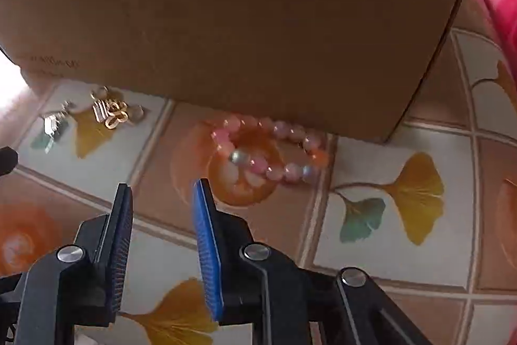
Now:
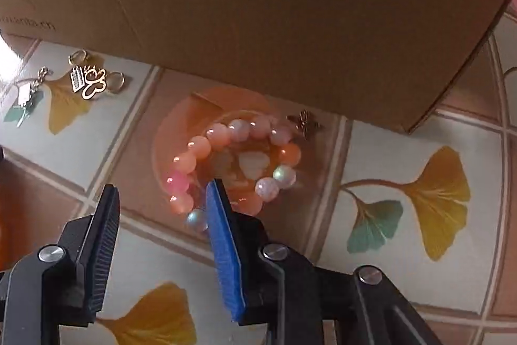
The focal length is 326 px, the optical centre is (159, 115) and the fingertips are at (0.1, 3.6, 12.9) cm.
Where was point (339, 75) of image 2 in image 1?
[320, 98]
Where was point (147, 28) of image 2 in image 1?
[163, 68]
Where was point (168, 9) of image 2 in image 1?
[179, 52]
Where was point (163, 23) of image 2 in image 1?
[175, 63]
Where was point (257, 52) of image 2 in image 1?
[254, 84]
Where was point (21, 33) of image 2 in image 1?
[45, 70]
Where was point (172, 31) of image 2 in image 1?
[183, 70]
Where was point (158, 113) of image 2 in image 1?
[174, 138]
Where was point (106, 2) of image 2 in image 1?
[126, 47]
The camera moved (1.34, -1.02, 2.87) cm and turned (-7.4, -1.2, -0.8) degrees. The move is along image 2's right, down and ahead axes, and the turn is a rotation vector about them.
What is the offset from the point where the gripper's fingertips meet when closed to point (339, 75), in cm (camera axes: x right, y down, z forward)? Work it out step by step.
In image 1: (320, 98)
Lens distortion: too large to triangulate
Estimated depth ≈ 11.2 cm
Right of the camera ≈ 7.0 cm
Down from the camera ≈ -1.6 cm
From the fingertips = (right, down, depth) - fingertips = (7.0, -1.6, 11.2) - (0.1, 3.6, 12.9) = (6.9, -5.2, -1.7) cm
If I closed now, would that point be between the fingertips? no
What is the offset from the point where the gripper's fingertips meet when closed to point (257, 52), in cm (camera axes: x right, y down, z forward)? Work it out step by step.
In image 1: (254, 84)
Lens distortion: too large to triangulate
Estimated depth ≈ 12.5 cm
Right of the camera ≈ 4.0 cm
Down from the camera ≈ -2.5 cm
From the fingertips = (right, down, depth) - fingertips = (4.0, -2.5, 12.5) - (0.1, 3.6, 12.9) = (3.9, -6.1, -0.4) cm
If I closed now, would that point be between the fingertips? no
